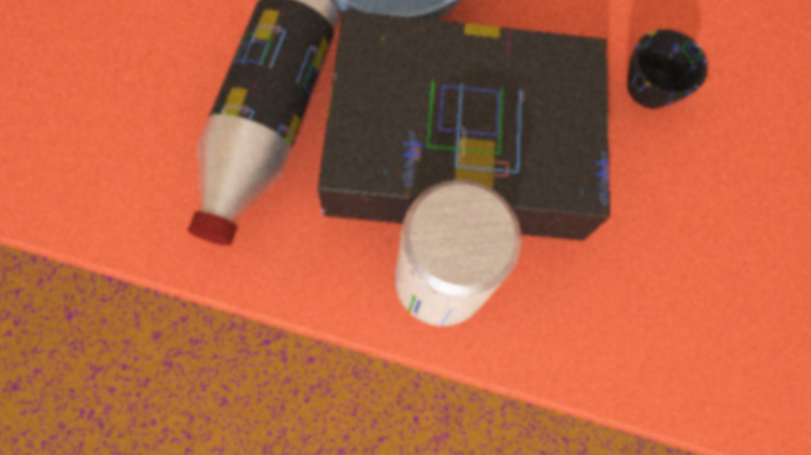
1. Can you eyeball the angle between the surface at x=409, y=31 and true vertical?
90°
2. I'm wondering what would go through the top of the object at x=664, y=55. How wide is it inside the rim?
0.051 m
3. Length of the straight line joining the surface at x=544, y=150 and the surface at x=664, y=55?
0.162 m
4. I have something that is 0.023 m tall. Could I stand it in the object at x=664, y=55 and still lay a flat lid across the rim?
yes
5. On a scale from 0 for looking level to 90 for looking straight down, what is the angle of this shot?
74°
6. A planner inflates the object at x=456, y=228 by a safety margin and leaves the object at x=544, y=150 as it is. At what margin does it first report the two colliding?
0.005 m
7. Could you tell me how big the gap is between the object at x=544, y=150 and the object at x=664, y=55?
0.027 m
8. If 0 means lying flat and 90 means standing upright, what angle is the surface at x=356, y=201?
89°
